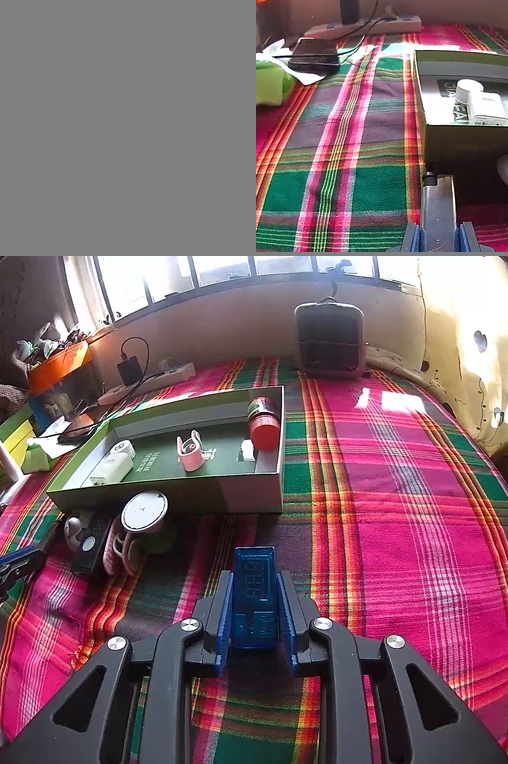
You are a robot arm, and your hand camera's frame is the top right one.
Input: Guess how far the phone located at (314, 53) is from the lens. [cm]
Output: 32.6
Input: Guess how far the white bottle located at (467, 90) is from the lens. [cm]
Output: 20.1
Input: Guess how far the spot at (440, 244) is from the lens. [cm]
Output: 9.8
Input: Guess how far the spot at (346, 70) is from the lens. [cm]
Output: 30.6
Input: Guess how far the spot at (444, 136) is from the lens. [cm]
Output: 14.1
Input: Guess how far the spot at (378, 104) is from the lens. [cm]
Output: 23.0
